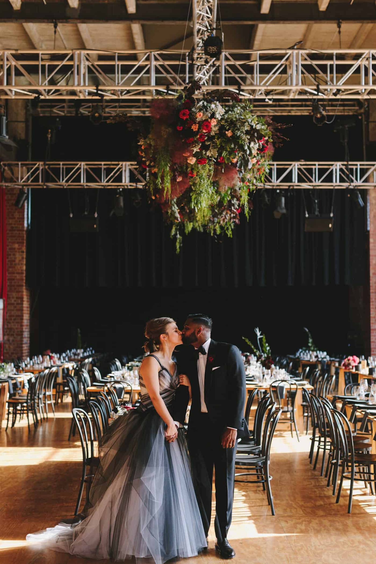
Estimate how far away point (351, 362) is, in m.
11.484
